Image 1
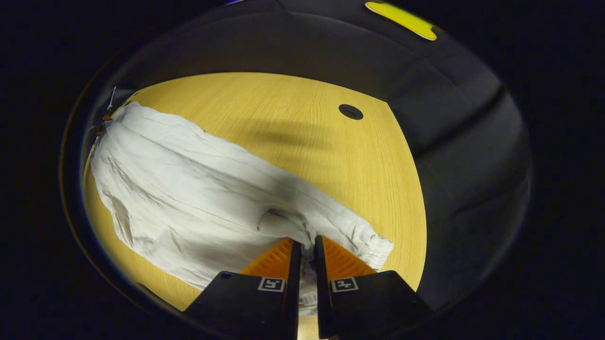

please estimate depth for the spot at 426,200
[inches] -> approximately 15.9 inches
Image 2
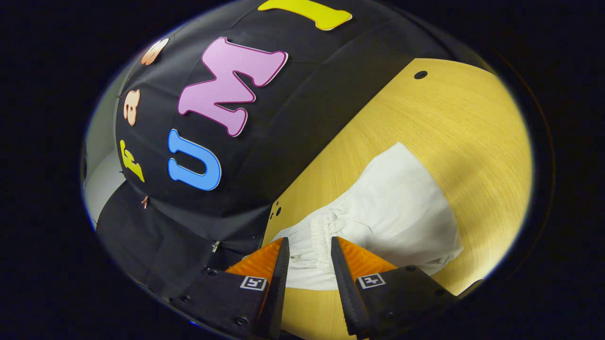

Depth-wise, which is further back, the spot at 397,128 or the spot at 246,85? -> the spot at 246,85
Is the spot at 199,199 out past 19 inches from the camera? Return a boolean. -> true
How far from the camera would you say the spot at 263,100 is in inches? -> approximately 16.5 inches
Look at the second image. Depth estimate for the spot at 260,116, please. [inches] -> approximately 18.1 inches
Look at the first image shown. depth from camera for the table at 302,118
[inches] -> approximately 9.8 inches
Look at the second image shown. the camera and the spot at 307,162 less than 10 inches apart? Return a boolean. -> false
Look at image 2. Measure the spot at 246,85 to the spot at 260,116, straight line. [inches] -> approximately 5.2 inches
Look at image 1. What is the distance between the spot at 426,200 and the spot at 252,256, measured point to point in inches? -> approximately 22.3 inches
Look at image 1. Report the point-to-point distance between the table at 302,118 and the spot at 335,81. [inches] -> approximately 8.9 inches
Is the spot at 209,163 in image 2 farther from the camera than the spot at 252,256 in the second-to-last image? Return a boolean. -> true
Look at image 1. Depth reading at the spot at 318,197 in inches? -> approximately 6.5 inches
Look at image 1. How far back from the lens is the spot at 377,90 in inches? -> approximately 13.8 inches
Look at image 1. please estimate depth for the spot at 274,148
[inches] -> approximately 8.0 inches
